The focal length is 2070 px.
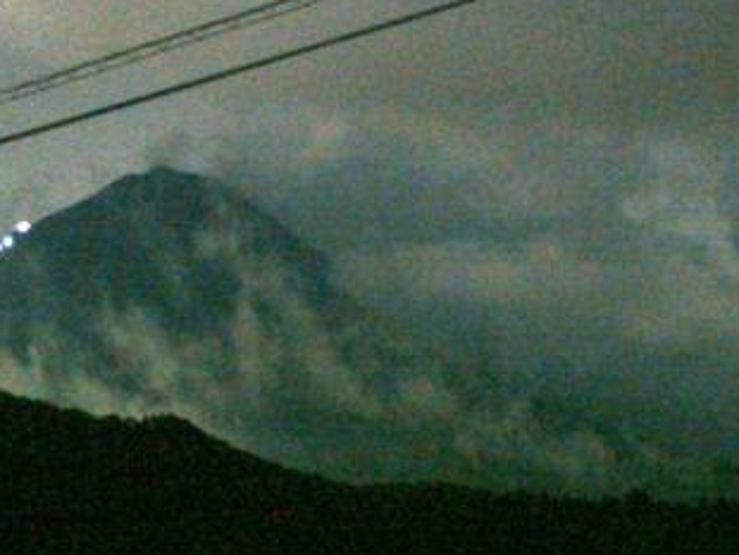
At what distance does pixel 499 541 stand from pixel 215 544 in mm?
10245

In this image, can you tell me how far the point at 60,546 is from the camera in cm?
7548

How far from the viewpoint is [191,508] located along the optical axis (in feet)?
262

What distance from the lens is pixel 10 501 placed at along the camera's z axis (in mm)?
78117

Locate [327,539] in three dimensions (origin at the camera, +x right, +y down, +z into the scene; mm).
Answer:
(-1497, 9396, 74132)

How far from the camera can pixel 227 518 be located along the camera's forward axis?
255 ft

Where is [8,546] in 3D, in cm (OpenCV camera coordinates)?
(-1313, 979, 7501)

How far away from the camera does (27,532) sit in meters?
75.9

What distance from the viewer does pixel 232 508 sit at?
79.2 meters

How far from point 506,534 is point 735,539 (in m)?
11.4

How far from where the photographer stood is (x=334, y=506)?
78.9 metres

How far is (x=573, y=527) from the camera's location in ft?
233

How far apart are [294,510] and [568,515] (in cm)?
1145

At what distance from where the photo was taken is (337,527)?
76.2 meters

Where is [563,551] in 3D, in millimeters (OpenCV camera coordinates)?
(6501, 9176, 69384)
